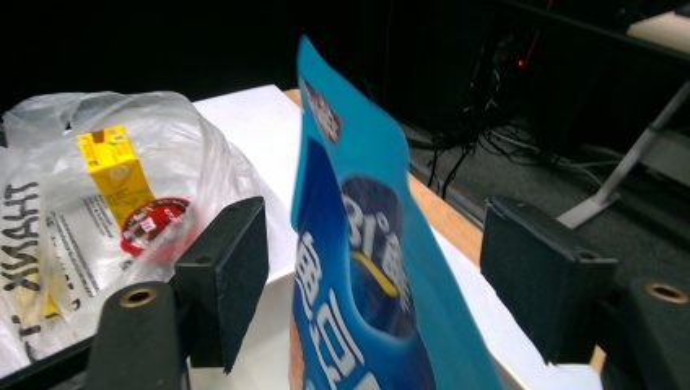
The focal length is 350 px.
What depth would a depth sensor at the camera report for point x=427, y=171?
=> 62.8 in or so.
From this vantage point, how far off is point x=191, y=239?
=> Roughly 11.6 in.
Report the depth value at point x=34, y=304.
=> Around 11.0 in.
Does point x=641, y=119 appear deeper in the image than point x=187, y=277? Return a boolean.
=> true
Report the point-to-point distance between point x=641, y=119 and point x=474, y=205.
=> About 34.4 in apart.
Need depth of point x=70, y=340 from the camera.
=> 10.6 in or so.
